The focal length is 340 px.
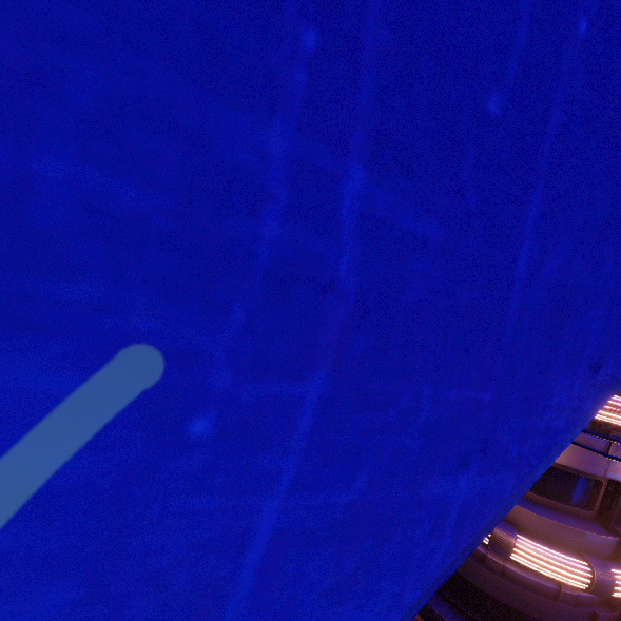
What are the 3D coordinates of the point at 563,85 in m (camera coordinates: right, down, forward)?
(0.64, -0.57, 0.88)

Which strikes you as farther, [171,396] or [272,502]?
[272,502]

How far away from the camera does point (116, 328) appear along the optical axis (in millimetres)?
531

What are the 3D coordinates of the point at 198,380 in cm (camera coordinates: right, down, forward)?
(-20, 13, 60)

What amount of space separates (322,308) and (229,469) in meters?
0.37

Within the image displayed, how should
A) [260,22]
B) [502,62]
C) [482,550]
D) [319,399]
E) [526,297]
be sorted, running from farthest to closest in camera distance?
1. [482,550]
2. [526,297]
3. [502,62]
4. [319,399]
5. [260,22]

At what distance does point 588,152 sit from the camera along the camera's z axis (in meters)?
0.98

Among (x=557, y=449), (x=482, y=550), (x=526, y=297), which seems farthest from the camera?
(x=482, y=550)

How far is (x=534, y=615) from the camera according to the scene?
33.4 ft

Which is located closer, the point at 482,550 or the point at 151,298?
the point at 151,298

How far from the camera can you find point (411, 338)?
812 millimetres

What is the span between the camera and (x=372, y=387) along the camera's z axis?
31.0 inches

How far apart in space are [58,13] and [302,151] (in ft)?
1.23

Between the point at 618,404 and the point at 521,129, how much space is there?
11.5 m

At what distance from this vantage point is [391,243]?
736 mm

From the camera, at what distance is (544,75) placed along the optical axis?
84 centimetres

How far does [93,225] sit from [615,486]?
14741mm

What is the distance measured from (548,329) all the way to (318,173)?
2.89 feet

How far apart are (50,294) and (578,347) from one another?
56.5 inches

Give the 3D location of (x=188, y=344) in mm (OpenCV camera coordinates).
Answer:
(-215, 59, 585)

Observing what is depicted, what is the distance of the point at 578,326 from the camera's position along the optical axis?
1.12 meters

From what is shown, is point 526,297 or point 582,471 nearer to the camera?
point 526,297

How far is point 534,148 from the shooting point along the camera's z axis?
88 cm
